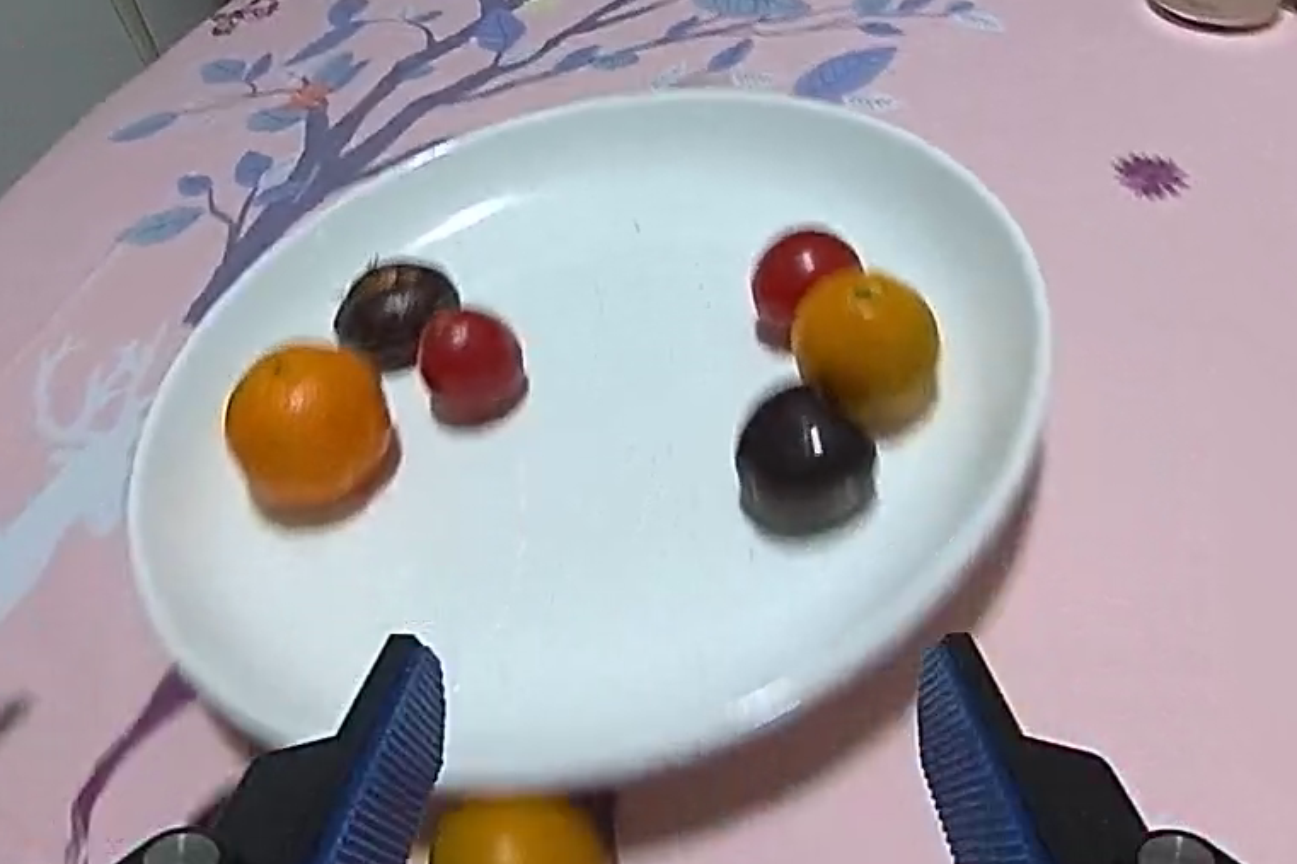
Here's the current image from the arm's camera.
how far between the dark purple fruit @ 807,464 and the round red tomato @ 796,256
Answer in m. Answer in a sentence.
The distance separating the dark purple fruit @ 807,464 and the round red tomato @ 796,256 is roughly 0.073 m.
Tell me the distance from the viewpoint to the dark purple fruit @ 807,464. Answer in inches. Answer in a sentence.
The dark purple fruit @ 807,464 lies at roughly 9.3 in from the camera.
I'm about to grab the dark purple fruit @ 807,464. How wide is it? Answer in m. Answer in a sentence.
The width of the dark purple fruit @ 807,464 is 0.032 m.
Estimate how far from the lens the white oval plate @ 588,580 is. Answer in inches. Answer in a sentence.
The estimated depth of the white oval plate @ 588,580 from the camera is 10.0 in.
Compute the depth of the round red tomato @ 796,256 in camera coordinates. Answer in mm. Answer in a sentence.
The depth of the round red tomato @ 796,256 is 286 mm.
